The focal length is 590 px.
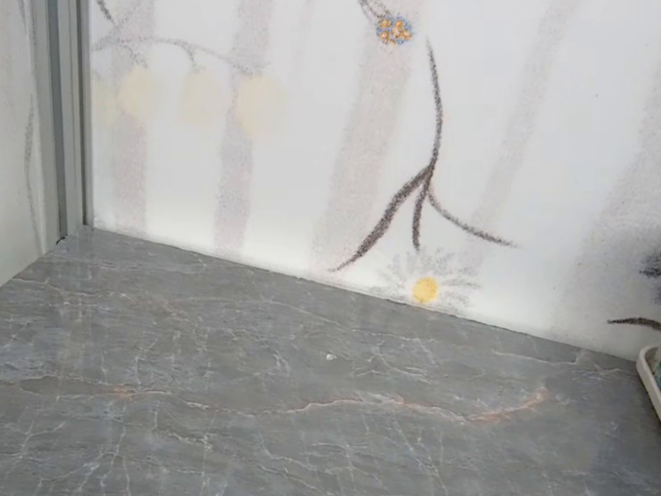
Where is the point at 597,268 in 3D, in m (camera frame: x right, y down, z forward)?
(0.193, 0.020, 0.491)

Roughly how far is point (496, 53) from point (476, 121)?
0.138 feet

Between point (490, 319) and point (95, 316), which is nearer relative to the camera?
point (95, 316)

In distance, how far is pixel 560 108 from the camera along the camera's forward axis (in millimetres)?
461

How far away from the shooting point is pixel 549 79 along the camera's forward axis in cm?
45.6

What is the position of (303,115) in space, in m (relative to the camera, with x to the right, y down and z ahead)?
(-0.025, -0.092, 0.477)

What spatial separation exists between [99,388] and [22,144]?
23.5 cm

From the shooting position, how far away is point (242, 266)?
468 millimetres

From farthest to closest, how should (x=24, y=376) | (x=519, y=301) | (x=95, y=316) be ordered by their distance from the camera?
(x=519, y=301) → (x=95, y=316) → (x=24, y=376)

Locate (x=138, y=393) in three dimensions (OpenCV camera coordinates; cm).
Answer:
(-10.7, 7.6, 30.9)

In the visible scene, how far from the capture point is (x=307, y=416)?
325 millimetres

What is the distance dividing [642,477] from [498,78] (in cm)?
25.7

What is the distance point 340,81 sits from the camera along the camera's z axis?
468mm

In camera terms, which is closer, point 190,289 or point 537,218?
point 190,289

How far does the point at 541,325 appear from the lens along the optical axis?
506 millimetres

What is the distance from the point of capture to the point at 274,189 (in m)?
0.498

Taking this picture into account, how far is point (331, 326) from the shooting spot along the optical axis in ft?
1.361

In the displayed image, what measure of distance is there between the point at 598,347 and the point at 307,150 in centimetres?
26.9

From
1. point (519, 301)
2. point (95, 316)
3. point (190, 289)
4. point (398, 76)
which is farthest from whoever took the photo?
point (519, 301)

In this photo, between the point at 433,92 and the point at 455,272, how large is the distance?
0.428 feet

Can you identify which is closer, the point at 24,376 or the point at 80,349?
the point at 24,376

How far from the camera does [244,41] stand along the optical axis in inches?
18.24

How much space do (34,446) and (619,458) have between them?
12.38 inches
